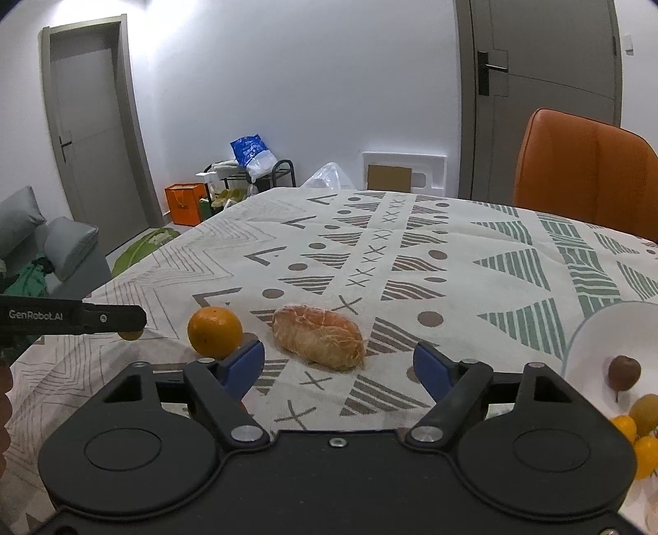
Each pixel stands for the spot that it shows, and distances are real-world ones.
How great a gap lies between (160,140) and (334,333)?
9.037 feet

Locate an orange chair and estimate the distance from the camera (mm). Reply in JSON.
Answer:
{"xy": [583, 173], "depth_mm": 480}

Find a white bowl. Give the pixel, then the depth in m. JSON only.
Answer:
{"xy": [592, 329], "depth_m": 0.139}

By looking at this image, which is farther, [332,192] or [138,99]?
[138,99]

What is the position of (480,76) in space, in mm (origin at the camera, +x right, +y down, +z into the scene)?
(684, -938, 1136)

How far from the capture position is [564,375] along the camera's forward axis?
0.117m

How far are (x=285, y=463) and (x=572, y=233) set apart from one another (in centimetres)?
40.9

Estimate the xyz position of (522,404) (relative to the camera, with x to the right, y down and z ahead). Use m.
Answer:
(0.047, 0.033, 0.062)

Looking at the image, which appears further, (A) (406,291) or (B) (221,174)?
(B) (221,174)

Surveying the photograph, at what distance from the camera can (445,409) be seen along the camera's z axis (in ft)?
0.213

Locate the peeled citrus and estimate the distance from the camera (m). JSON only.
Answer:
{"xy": [318, 337], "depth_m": 0.195}

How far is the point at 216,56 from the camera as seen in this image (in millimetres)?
1581

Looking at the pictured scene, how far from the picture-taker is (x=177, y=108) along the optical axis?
6.310 feet

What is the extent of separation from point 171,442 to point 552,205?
65.6 cm

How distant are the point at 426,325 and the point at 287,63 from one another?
5.941ft

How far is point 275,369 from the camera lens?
7.50 inches

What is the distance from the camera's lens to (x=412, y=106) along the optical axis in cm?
137.1

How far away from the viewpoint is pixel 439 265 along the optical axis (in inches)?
10.57

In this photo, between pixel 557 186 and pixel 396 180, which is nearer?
pixel 557 186

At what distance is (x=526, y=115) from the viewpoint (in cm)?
113.6
